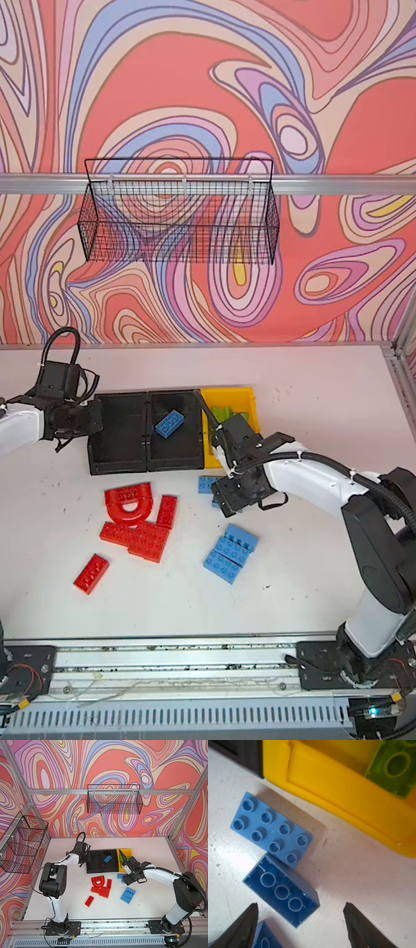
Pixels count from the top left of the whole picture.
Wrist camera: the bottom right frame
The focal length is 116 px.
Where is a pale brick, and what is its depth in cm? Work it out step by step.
Position in the image: (272, 830)
Endpoints: (237, 809), (305, 852)
Size in pixels = √((305 − 237)² + (852 − 809)²) = 80 px
Real size ≈ 6.3 cm
Depth = focal length × real size / size in pixels = 116 × 6.3 / 80 = 9.1 cm
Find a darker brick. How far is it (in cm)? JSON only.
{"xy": [282, 893], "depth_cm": 10.7}
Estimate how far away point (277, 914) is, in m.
0.131
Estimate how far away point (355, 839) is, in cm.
11.3
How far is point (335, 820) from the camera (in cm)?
11.0
